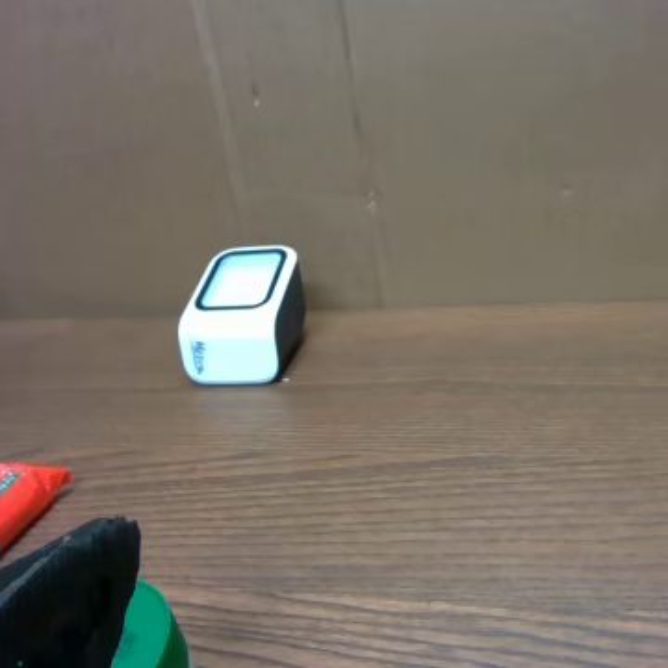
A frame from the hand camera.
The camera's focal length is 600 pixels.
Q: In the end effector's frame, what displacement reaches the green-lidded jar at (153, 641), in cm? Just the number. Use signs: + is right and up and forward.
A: (-9.3, -10.8, 6.8)
